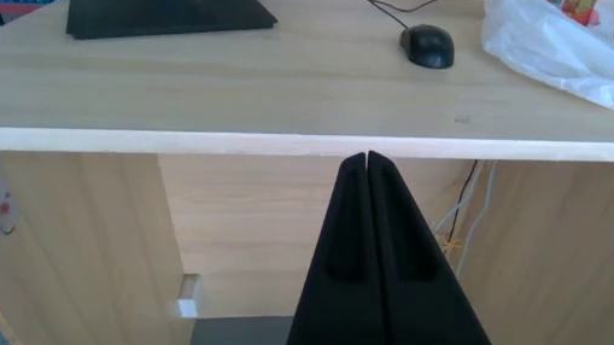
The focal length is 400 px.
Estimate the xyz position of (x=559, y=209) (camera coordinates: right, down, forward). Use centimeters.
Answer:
(42.7, 6.3, 63.6)

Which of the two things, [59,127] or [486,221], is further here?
[486,221]

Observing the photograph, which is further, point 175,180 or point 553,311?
point 175,180

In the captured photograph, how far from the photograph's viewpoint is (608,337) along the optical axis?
20.71 inches

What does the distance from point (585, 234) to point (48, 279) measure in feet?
2.42

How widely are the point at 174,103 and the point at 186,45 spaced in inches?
5.46

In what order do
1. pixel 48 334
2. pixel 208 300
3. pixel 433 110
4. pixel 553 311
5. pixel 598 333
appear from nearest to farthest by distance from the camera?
pixel 433 110, pixel 48 334, pixel 598 333, pixel 553 311, pixel 208 300

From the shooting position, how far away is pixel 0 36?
42.7cm

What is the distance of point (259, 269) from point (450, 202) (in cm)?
52.7

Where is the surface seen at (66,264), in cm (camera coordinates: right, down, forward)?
(-30.4, 11.8, 51.9)

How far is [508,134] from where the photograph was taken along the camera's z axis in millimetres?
300

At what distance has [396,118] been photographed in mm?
317

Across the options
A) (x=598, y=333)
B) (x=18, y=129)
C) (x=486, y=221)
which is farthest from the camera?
(x=486, y=221)

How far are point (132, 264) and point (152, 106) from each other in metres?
0.49

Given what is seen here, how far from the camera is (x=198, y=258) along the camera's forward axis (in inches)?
40.75

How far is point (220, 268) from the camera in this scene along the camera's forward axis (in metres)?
1.06

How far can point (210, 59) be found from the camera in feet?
1.33

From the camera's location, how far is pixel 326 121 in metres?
0.31

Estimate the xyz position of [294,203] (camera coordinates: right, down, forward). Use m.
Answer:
(-0.029, 0.074, 0.937)

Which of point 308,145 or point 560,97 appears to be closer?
point 308,145

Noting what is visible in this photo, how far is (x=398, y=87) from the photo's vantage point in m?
0.37

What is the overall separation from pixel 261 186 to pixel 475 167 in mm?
490

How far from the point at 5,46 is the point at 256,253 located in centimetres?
72.7
